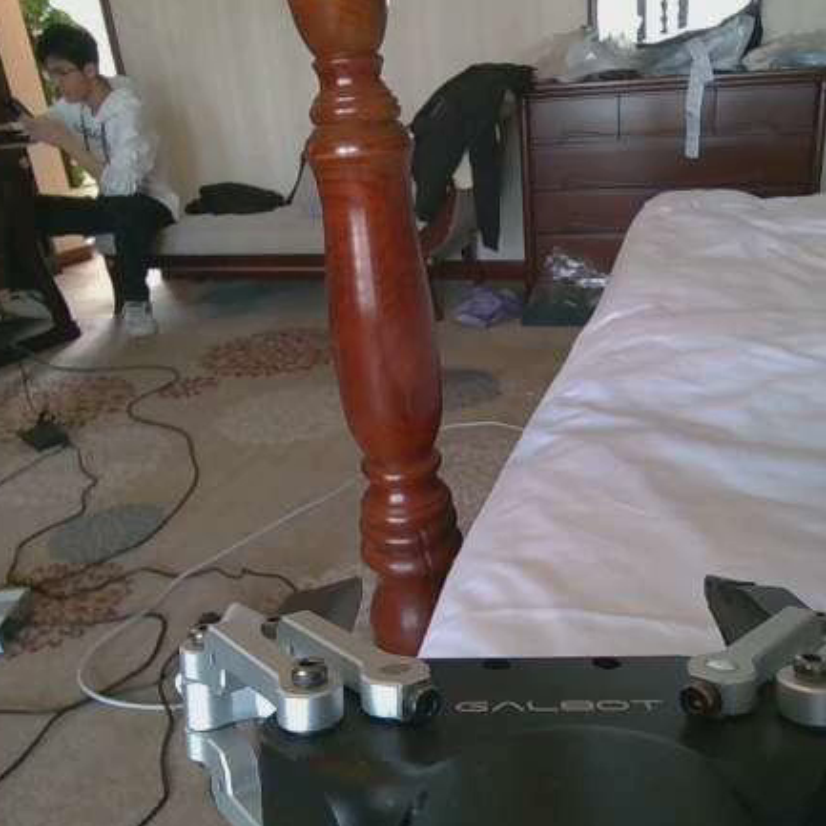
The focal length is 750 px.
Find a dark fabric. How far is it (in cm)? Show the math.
Pixel: (222, 199)
Opposite edges: (193, 200), (280, 195)
Span in the image = √((280 - 193)² + (200 - 195)²) = 87 px
True span ≈ 44.2 cm
Depth = focal length × true span / span in the image = 750 × 44.2 / 87 = 381.0 cm
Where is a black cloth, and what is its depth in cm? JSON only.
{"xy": [456, 123], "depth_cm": 274.7}
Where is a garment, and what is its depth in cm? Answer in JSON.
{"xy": [117, 134], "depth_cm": 304.3}
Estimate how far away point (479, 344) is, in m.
2.818
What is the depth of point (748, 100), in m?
2.791
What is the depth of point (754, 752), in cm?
12.1
